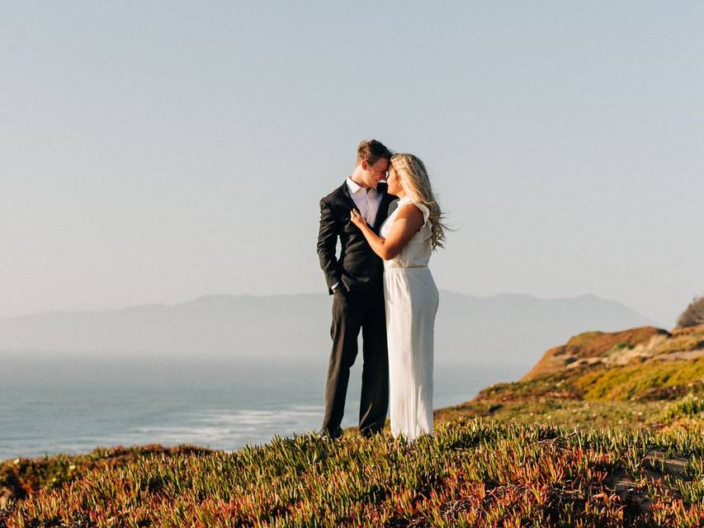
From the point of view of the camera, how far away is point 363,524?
6.35 m

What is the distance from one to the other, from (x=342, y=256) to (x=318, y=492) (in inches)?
130

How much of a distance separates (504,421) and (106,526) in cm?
1507

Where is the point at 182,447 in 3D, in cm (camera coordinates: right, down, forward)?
(-349, 378, 1615)

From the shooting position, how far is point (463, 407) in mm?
28850

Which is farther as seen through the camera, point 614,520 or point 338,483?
point 338,483

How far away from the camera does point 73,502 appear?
884cm

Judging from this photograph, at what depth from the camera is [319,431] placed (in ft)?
31.9

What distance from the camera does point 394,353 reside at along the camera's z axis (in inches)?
360

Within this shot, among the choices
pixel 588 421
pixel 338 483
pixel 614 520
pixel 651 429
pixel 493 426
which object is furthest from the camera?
pixel 588 421

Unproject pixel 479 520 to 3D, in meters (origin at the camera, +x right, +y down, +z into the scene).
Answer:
(0.97, 1.97, 6.05)

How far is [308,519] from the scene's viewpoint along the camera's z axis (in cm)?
656

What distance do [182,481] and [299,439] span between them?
4.64ft

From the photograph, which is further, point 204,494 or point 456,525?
point 204,494

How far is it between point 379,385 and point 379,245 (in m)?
1.82

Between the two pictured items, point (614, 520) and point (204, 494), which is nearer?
point (614, 520)

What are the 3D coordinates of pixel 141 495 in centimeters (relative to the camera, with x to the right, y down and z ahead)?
(-235, 258, 874)

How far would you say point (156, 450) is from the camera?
53.3ft

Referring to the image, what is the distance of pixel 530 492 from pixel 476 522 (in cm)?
55

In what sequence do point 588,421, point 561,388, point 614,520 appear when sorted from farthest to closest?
point 561,388, point 588,421, point 614,520

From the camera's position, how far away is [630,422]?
17372 mm

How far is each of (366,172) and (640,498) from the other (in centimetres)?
472

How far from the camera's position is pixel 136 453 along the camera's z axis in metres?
15.7
